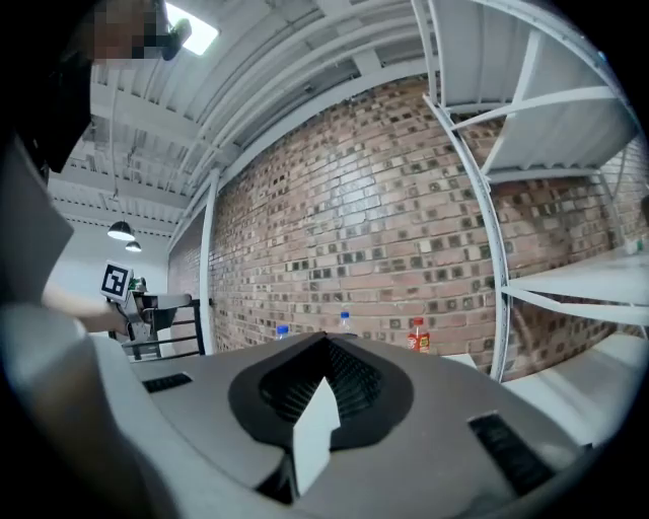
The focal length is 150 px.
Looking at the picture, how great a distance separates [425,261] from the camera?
554mm

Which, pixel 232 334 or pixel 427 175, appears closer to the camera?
pixel 427 175

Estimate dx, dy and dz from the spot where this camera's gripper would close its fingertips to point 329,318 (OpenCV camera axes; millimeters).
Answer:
(33, 268, 646)

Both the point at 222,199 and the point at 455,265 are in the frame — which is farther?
the point at 222,199

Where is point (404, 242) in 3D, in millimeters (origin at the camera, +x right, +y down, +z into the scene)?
(340, -58, 605)

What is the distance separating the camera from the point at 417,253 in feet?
1.882

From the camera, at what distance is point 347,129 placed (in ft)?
2.634

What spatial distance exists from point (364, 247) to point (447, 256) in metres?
0.356

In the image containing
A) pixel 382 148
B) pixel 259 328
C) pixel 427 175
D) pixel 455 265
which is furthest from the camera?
pixel 259 328

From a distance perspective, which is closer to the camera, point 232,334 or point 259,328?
point 259,328

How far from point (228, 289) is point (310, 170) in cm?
130.0

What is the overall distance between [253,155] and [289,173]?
77.5cm

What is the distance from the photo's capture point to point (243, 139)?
5.476 feet

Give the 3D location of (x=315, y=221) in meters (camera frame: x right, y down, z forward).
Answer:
(-0.046, -0.198, 0.855)

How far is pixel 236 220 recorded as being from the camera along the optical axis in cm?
137.5

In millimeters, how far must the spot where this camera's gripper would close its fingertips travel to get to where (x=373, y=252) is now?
614

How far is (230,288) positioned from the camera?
4.336ft

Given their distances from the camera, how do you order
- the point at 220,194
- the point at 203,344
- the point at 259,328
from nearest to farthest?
the point at 259,328 < the point at 203,344 < the point at 220,194

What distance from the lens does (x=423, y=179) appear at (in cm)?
57.3

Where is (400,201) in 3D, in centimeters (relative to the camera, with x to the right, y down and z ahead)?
(34.2, -24.8, 62.5)

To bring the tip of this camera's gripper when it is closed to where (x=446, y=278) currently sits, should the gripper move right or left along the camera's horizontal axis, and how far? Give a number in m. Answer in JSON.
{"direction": "right", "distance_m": 0.489}

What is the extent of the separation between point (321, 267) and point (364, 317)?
33.2 cm

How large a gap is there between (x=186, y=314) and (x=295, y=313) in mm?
2263

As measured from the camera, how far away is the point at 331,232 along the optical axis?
79.6 centimetres

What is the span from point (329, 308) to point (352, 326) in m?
0.149

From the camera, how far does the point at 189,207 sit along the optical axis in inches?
92.48

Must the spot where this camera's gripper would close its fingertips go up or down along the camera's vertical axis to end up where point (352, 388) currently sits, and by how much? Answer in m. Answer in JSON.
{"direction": "down", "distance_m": 0.026}
